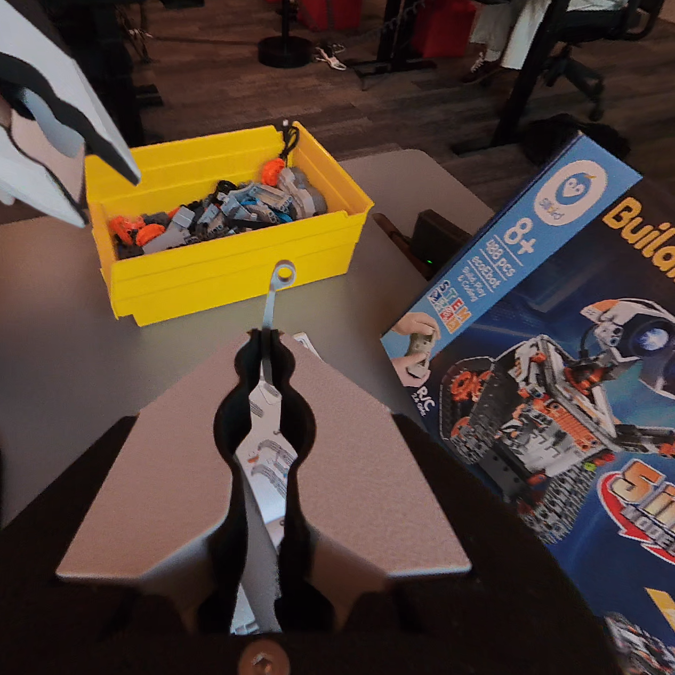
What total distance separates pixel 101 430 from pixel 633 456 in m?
0.405

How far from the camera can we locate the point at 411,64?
10.065 ft

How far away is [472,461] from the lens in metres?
0.351

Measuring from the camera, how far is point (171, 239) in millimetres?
521

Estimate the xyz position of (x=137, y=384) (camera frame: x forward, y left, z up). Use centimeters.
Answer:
(40.9, 20.6, -4.7)

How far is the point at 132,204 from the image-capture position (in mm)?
547

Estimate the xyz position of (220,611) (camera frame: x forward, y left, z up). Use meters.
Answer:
(0.282, 0.084, -0.194)

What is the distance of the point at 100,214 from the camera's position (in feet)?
1.669

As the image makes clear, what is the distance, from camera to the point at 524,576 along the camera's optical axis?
66mm

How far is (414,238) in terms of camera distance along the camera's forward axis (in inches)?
23.09

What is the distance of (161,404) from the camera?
0.305ft

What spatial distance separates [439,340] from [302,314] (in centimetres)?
17.2

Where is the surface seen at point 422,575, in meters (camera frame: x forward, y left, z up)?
(0.064, -0.012, -0.035)

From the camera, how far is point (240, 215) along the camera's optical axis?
0.571m
